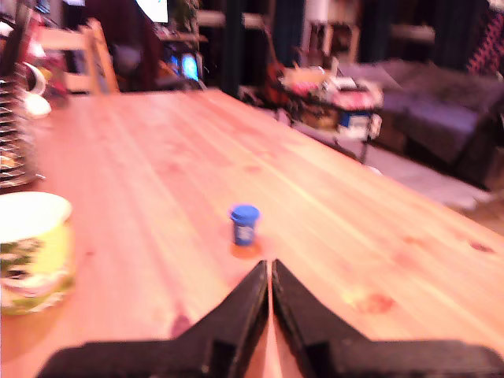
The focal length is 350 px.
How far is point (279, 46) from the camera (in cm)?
370.2
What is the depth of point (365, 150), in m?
2.72
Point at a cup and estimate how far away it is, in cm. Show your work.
Pixel: (244, 214)
Endpoints: (245, 205), (245, 246)
Apparent span = 246 - 205 = 41 px
True span ~ 4.8 cm
Depth = focal length * true span / apparent span = 350 * 4.8 / 41 = 41.0 cm
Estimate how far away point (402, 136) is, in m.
2.92
